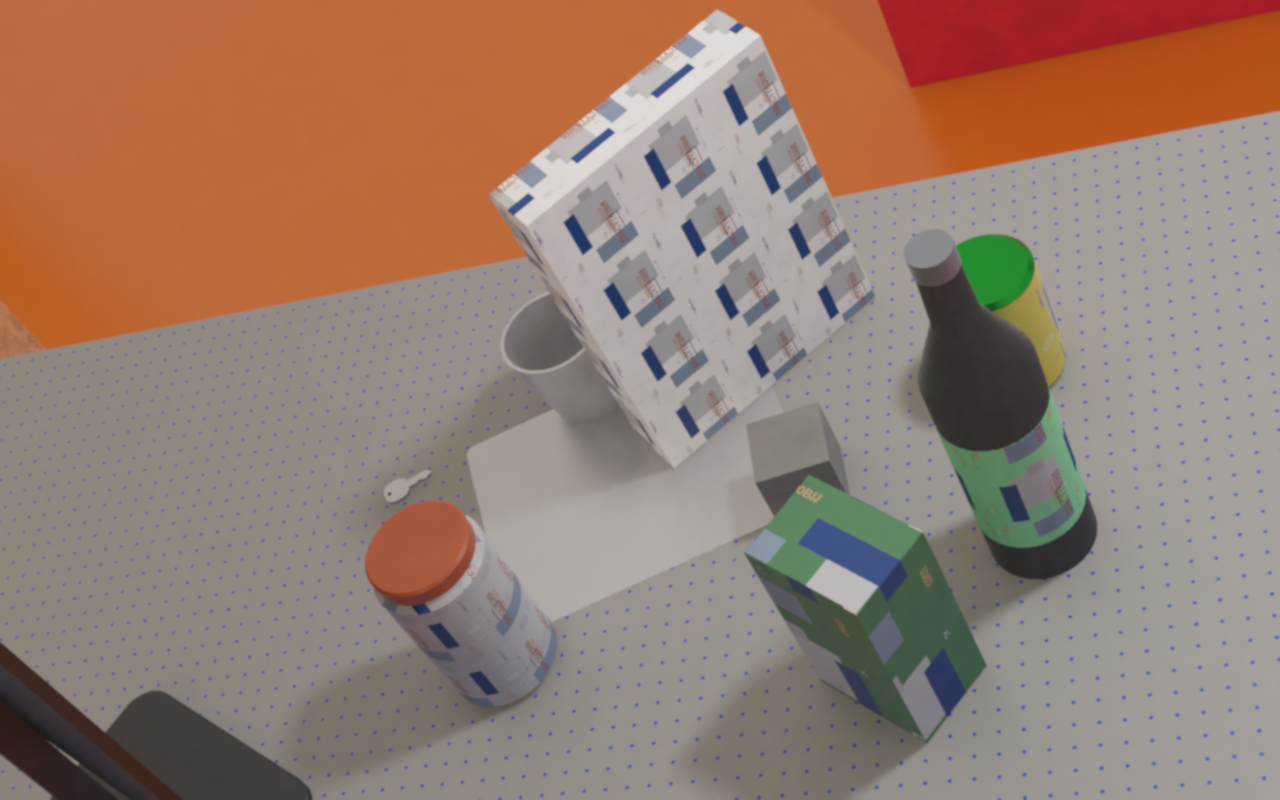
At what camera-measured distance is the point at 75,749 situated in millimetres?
1244

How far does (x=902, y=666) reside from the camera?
1255 mm

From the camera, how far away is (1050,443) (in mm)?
1268

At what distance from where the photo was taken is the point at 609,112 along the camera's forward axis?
137.9cm

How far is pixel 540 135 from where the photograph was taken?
329.9 cm

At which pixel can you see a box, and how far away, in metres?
(868, 606), 1.203 metres

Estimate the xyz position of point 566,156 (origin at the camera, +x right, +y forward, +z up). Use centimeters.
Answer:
(-5.0, 136.7, 16.7)

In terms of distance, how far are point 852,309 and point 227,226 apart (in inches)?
83.08

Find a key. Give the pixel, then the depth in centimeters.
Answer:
(403, 487), 163.3 centimeters

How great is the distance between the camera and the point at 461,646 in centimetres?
139.6

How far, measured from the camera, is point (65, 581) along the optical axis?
1.72 meters

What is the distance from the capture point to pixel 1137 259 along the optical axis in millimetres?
1497

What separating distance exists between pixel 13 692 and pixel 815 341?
2.231 ft

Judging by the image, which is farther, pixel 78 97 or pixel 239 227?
pixel 78 97

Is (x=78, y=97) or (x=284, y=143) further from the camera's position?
(x=78, y=97)

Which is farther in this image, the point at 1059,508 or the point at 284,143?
the point at 284,143

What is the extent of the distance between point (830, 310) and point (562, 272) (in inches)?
10.47

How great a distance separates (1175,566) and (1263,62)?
1667mm

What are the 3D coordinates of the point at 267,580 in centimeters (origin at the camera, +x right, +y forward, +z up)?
(-30.4, 163.1, -14.7)
